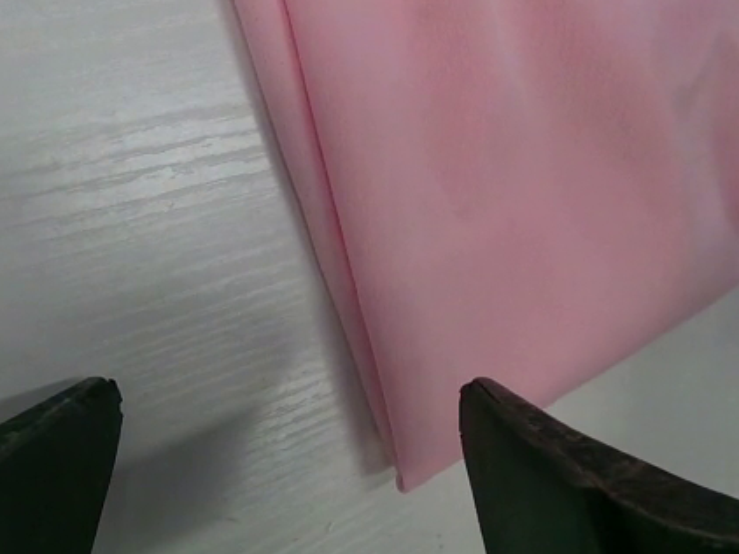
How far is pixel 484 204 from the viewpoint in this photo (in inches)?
7.69

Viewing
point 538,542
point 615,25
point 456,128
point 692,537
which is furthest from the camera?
point 615,25

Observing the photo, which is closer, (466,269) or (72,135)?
(72,135)

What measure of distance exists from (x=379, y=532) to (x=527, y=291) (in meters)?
0.083

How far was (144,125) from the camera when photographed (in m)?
0.149

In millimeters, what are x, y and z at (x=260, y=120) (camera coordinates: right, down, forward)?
(-26, -37, 164)

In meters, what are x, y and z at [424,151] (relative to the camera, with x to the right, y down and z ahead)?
(0.014, -0.033, 0.184)

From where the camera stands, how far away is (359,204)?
17.3 centimetres

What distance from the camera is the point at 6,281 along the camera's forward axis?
0.133 meters

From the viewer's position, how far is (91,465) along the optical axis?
137mm

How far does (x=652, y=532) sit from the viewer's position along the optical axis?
70 millimetres

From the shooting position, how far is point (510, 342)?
0.211m

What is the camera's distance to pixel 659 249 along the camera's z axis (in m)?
0.246

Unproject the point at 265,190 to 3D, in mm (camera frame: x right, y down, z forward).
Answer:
(-25, -21, 166)

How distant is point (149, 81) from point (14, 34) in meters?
0.028

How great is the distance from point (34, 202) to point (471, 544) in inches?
6.17

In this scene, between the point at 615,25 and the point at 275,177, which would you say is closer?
the point at 275,177

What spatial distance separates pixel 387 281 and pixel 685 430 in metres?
0.157

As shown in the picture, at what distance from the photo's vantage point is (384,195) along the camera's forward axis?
17.7 centimetres

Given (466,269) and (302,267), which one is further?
(466,269)

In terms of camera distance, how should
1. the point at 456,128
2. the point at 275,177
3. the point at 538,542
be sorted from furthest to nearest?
the point at 456,128, the point at 275,177, the point at 538,542

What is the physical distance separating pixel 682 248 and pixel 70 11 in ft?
0.700

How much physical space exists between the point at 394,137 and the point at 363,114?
0.036ft
